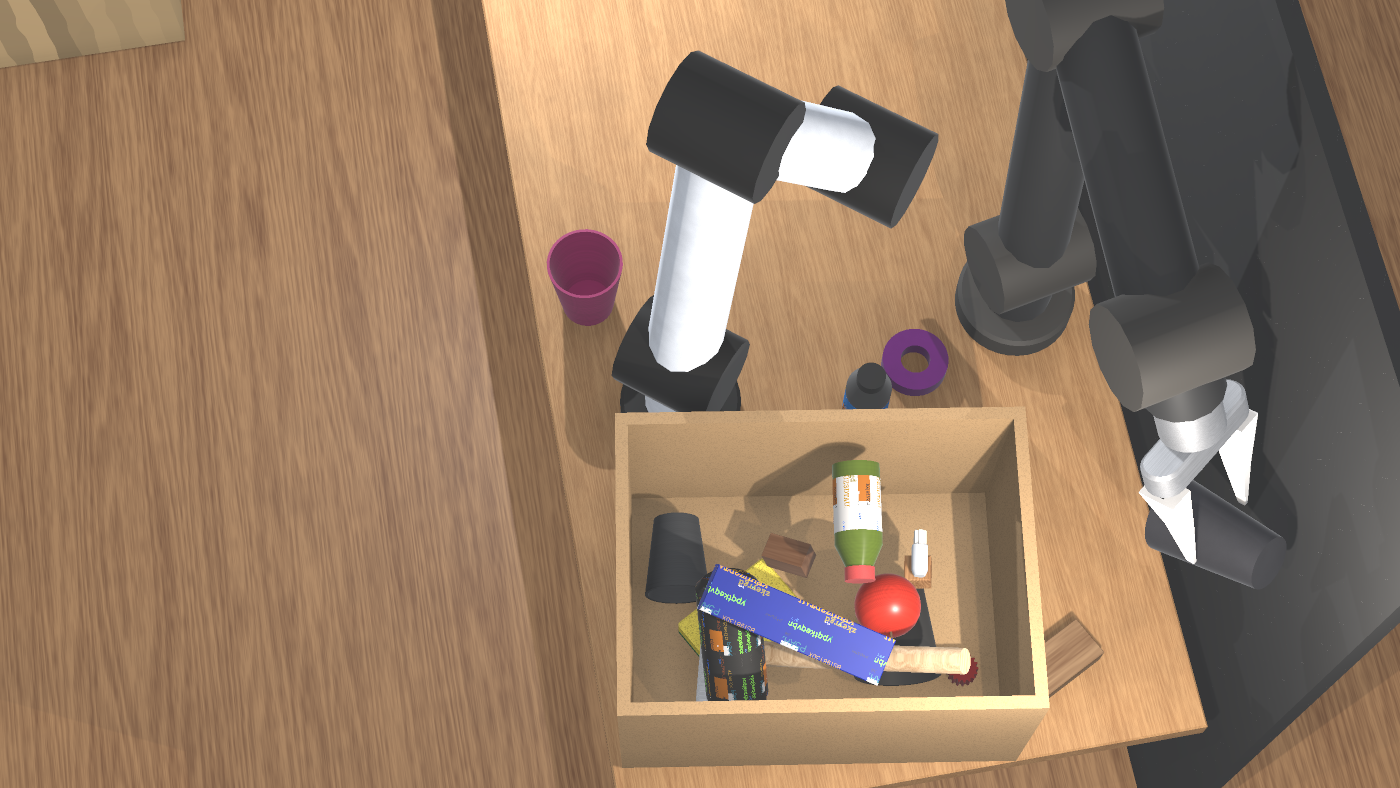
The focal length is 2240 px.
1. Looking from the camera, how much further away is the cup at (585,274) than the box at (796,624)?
It's 0.35 m deeper.
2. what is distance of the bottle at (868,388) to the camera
It's roughly 2.31 m from the lens.
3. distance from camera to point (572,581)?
Looks like 3.01 m.
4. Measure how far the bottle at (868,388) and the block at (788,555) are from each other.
About 0.19 m.
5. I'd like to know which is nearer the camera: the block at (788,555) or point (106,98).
The block at (788,555).
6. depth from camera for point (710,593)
I'd say 2.11 m.
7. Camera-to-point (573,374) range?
Its depth is about 2.43 m.
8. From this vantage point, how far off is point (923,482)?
It's about 2.35 m away.
